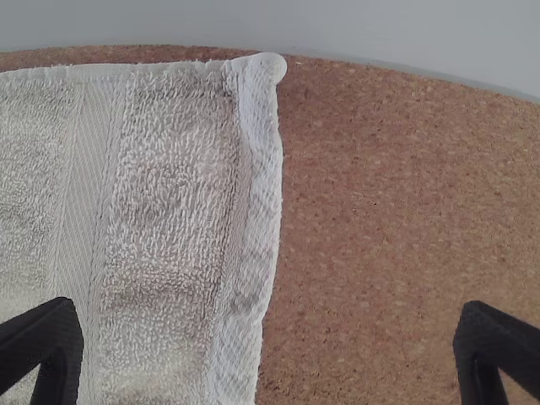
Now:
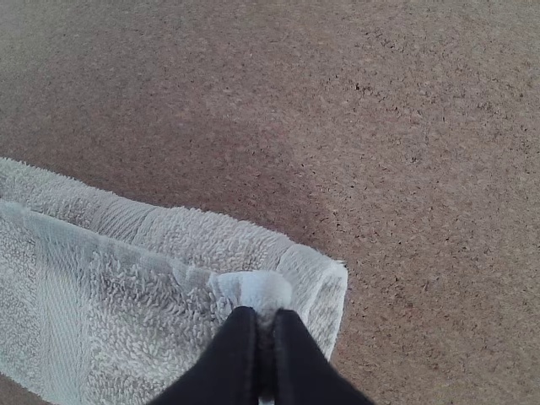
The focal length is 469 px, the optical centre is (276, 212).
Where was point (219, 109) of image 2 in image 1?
out of view
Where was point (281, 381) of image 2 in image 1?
on the gripper
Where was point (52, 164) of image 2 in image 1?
out of view
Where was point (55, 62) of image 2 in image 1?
out of view
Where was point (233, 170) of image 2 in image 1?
out of view
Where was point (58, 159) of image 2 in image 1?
out of view
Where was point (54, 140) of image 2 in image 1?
out of view
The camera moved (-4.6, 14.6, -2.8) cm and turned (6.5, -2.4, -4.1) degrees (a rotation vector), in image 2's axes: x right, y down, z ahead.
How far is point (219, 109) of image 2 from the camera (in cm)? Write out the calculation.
In image 1: out of view, so can't triangulate
Depth ≈ 18.2 cm
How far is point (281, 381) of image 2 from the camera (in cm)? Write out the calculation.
In image 1: it moves with the camera, so can't triangulate
Depth ≈ 6.0 cm
